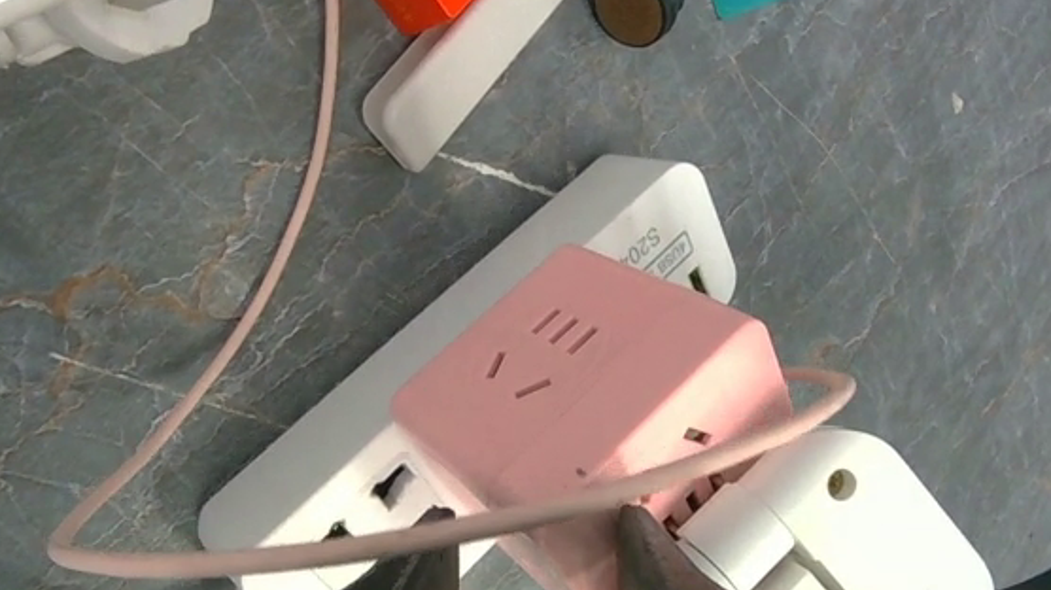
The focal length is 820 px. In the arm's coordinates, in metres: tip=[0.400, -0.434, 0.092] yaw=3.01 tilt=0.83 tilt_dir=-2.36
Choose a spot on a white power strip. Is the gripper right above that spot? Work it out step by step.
White power strip: at (343, 479)
Where the gripper would land: (531, 522)
Gap right in the image ≈ -0.016 m
Gap up in the image ≈ -0.004 m
Image right, in the arm's axes = (cos(yaw), sin(yaw)) = (cos(3.01), sin(3.01)) = (-0.991, 0.131)
Image up, in the arm's axes = (-sin(yaw), cos(yaw)) = (-0.131, -0.991)
Move = gap right × image right + gap up × image up = -0.016 × (-0.991, 0.131) + (-0.004) × (-0.131, -0.991) = (0.016, 0.002) m
New position = tip + move = (0.400, -0.434) + (0.016, 0.002) = (0.416, -0.432) m
Distance to move = √(0.016² + 0.002²) = 0.016 m
Lined up (within 0.02 m)? 0.016 < 0.02, so yes
